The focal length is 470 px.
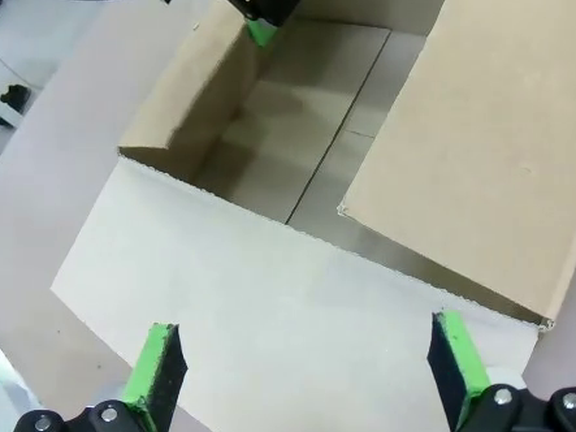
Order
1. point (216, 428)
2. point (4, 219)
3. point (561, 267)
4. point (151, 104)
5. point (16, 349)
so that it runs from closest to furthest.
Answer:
point (561, 267) → point (216, 428) → point (151, 104) → point (16, 349) → point (4, 219)

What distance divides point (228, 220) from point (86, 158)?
0.34 metres

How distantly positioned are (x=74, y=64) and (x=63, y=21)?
2524 millimetres

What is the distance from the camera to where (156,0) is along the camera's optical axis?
64.7 cm

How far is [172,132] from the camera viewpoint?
38.1 cm

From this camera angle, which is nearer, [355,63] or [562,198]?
[562,198]

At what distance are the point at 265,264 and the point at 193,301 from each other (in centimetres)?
5.6

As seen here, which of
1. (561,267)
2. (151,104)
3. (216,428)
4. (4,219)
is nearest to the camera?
(561,267)

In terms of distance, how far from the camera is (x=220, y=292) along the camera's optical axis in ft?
0.95

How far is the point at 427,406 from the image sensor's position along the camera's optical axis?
217mm

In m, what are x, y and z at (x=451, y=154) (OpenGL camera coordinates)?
(0.084, 0.031, -0.231)

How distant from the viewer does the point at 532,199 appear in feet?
0.71

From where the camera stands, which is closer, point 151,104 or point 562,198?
point 562,198

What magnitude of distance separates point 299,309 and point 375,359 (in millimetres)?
53

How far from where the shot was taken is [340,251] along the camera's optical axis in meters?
0.27

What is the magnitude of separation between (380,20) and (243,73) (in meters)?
0.15

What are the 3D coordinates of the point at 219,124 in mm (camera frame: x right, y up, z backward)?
(-68, 91, -458)

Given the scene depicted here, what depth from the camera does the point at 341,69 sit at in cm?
44.5

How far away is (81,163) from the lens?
0.56 m

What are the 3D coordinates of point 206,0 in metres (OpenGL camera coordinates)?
(-0.112, 0.291, -0.589)

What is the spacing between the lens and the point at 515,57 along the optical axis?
0.24m

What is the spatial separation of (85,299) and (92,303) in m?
0.01

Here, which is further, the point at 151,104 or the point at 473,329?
the point at 151,104
